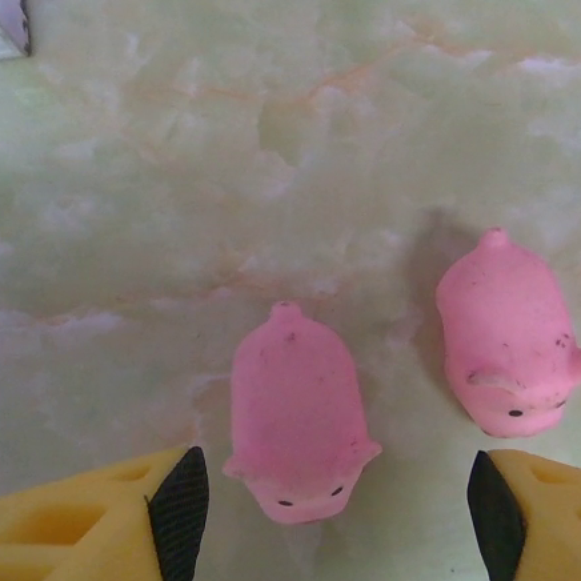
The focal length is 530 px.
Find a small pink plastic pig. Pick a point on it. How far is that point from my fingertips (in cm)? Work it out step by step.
Where the fingertips would meet: pixel (340, 443), depth ≈ 9.5 cm
Small pink plastic pig: pixel (303, 445), depth ≈ 10.9 cm
Forward = object depth − fingertip depth = 10.9 − 9.5 = 1.4 cm
Right of the fingertips ≈ -0.8 cm
Down from the fingertips ≈ 0.5 cm
Distance = √(forward² + right² + down²) = √(1.4² + (-0.8)² + 0.5²) = 1.7 cm
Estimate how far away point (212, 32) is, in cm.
15.5
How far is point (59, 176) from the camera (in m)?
0.143
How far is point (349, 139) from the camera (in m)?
0.151
